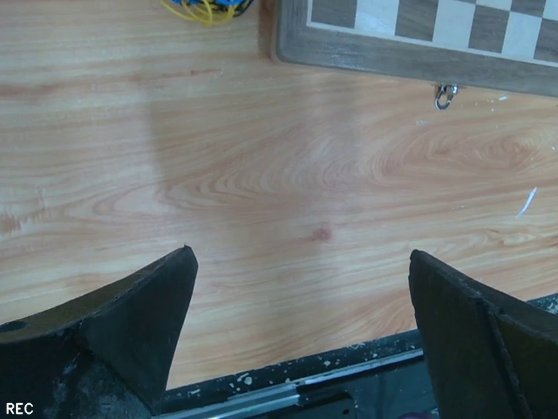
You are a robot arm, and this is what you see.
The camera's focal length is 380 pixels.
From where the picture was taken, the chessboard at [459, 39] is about 11 inches away.
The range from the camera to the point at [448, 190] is 13 inches.
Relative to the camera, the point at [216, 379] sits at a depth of 13 inches.
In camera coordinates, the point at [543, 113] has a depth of 13 inches.
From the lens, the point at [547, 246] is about 14 inches away.
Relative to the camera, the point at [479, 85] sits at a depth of 11 inches.
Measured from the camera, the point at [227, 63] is 11 inches away.
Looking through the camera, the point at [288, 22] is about 10 inches away.
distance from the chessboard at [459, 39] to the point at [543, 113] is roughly 5 inches
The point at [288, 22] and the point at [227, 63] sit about 2 inches from each other.
